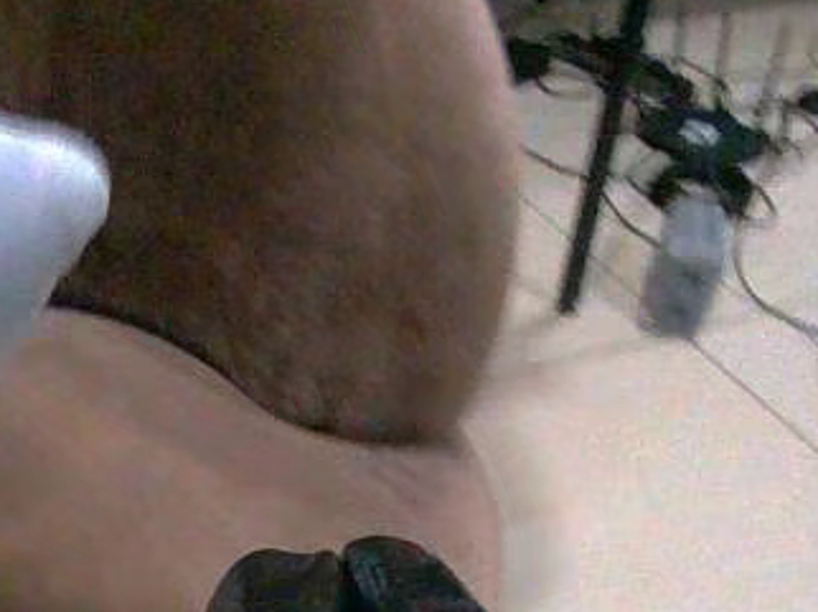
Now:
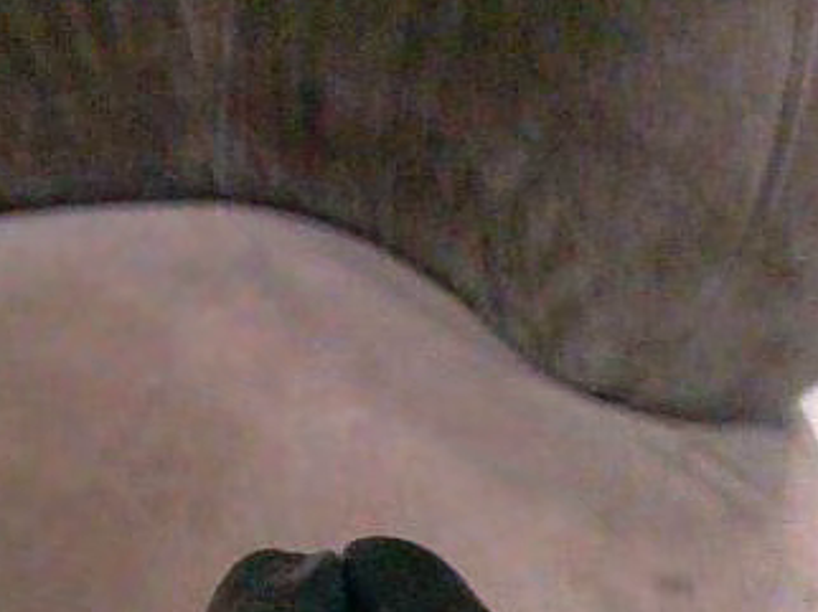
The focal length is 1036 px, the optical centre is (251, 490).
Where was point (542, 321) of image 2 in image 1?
[266, 373]
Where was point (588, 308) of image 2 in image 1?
[295, 361]
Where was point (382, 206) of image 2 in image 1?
[149, 296]
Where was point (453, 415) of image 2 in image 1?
[200, 441]
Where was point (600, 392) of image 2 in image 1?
[312, 424]
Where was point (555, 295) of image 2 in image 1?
[273, 353]
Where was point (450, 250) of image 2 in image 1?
[198, 325]
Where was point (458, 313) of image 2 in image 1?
[213, 377]
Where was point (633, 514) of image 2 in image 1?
[329, 505]
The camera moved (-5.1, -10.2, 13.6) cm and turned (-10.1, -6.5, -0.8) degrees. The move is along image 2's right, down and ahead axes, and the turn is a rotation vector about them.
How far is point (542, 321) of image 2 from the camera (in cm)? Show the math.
Match in image 1: (266, 373)
Lens distortion: small
Without the rotation = (266, 373) rotated by (10.1, 6.5, 0.8) degrees = (390, 181)
Disparity in x = 390 - 542 = -152 px
Pixels from centre = 390 - 251 = 139 px
Depth = (focal length * move right - pixels from centre * move ahead) / disparity = (1036 * (-5.1) - 139 * 13.6) / (-152) = (-5283.6 - 1890.4) / (-152) = -7174 / (-152) = 47.2 cm
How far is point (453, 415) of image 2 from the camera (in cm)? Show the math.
Match in image 1: (200, 441)
Lens distortion: small
Without the rotation = (200, 441) rotated by (10.1, 6.5, 0.8) degrees = (320, 254)
Disparity in y = 254 - 415 = -161 px
Pixels from centre = 254 - 490 = -236 px
Depth = (focal length * move down - pixels from centre * move ahead) / disparity = (1036 * (-10.2) - (-236) * 13.6) / (-161) = (-10567.2 - (-3209.6)) / (-161) = -7357.6 / (-161) = 45.7 cm
